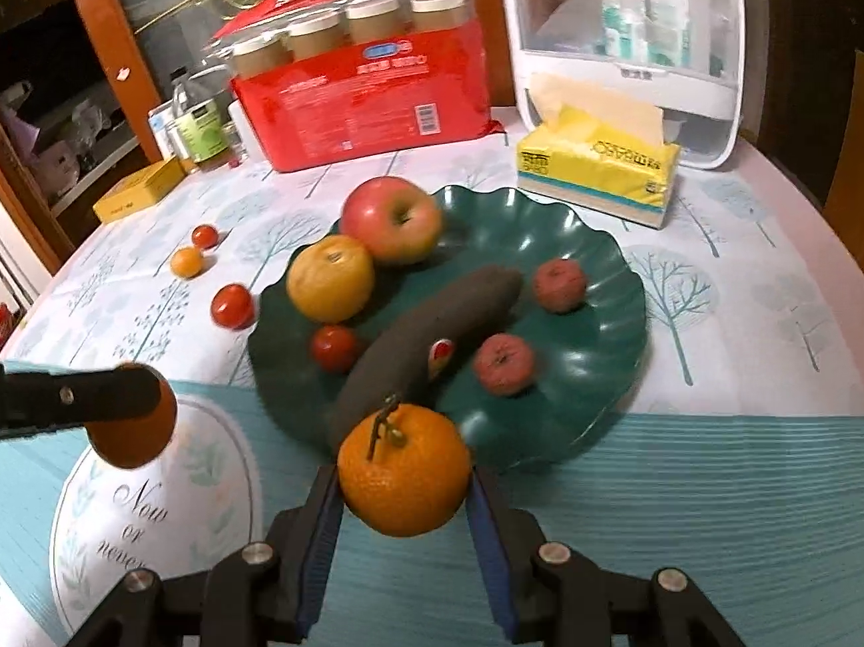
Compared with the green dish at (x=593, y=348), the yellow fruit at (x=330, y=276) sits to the left in the photo.
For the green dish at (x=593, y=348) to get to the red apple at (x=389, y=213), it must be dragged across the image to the left.
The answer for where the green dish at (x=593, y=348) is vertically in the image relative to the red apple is down.
